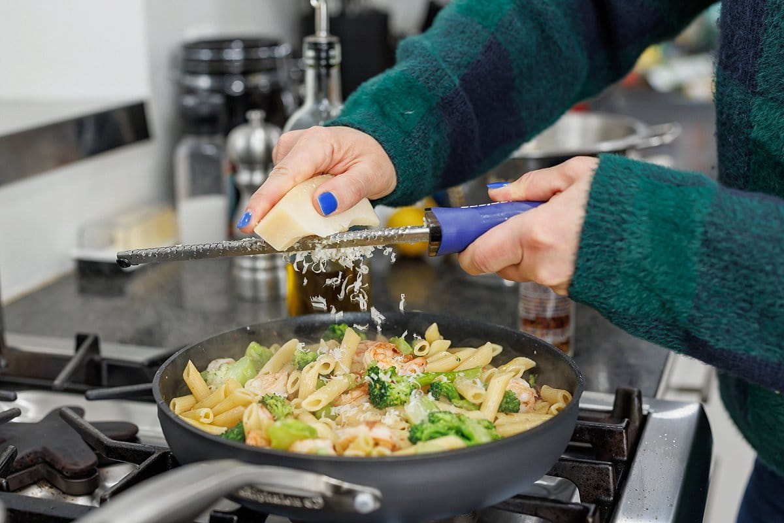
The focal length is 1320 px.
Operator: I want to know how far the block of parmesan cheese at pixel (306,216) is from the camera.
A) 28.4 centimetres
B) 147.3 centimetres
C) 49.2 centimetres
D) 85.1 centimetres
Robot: D)
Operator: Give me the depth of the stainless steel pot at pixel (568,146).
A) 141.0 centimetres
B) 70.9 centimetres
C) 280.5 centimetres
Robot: A)
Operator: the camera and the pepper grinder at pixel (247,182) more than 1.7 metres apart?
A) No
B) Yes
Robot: A)
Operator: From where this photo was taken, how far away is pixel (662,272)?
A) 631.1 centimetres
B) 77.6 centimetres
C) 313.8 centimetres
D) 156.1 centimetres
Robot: B)
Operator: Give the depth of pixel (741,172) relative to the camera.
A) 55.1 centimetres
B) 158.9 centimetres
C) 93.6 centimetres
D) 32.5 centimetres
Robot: C)
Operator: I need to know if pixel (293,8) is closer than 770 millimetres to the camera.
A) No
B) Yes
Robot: A)
